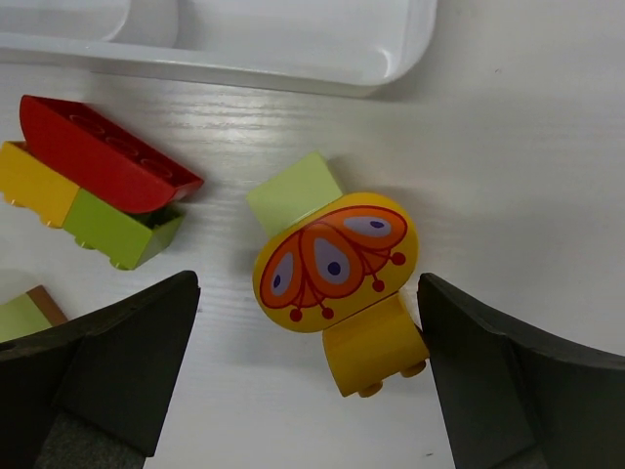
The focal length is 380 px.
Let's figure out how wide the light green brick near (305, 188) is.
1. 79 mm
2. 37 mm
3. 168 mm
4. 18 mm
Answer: 4
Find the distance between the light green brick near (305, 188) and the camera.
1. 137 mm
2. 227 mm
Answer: 1
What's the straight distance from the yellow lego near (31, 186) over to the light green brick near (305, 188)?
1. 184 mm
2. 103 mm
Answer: 2
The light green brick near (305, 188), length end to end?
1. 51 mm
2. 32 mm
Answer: 2
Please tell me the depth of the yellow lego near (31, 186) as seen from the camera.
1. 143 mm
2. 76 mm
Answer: 1
